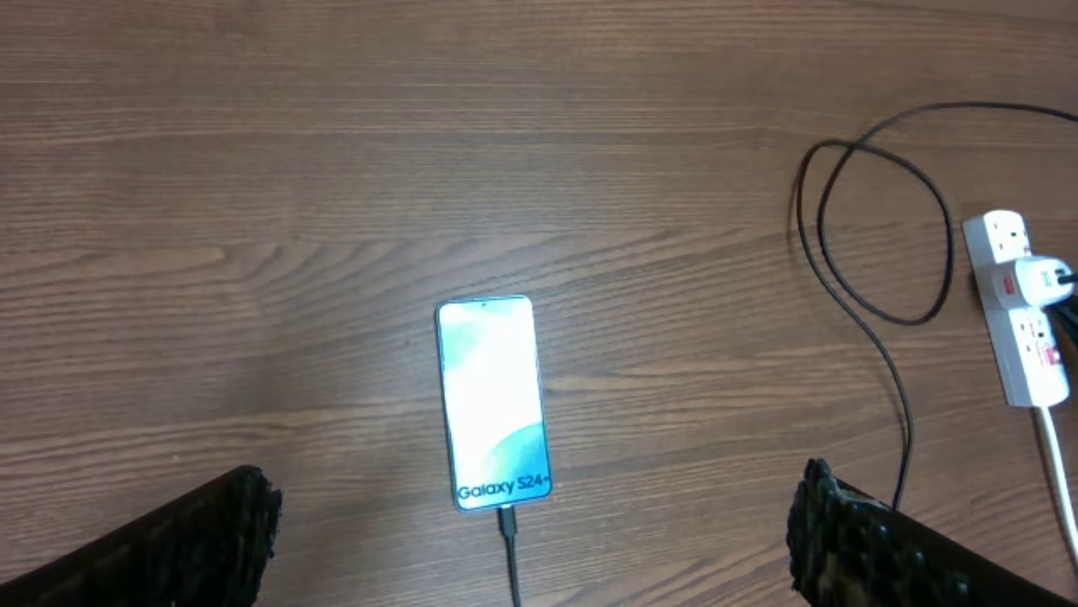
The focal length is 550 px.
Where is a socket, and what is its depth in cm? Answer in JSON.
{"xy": [997, 238], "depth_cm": 57.1}
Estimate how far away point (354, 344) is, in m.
0.411
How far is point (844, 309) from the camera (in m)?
0.535
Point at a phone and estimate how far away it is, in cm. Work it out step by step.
Pixel: (492, 386)
Edges: (481, 299), (504, 505)
Size in pixels = sqrt((504 - 481)^2 + (505 - 299)^2) = 207 px
True size: about 15.8 cm
Depth = focal length * true size / size in pixels = 550 * 15.8 / 207 = 42.0 cm
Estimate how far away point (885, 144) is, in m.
0.586
